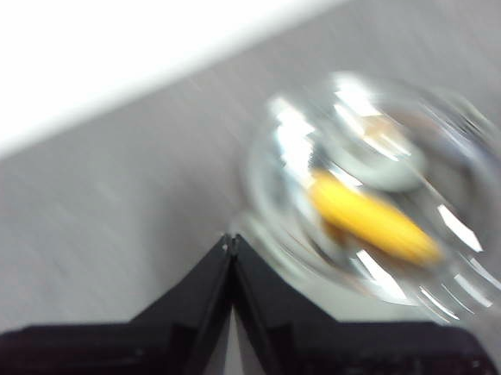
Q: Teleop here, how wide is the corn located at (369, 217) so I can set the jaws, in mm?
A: 51 millimeters
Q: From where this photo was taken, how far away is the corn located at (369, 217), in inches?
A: 16.8 inches
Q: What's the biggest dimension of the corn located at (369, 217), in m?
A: 0.155 meters
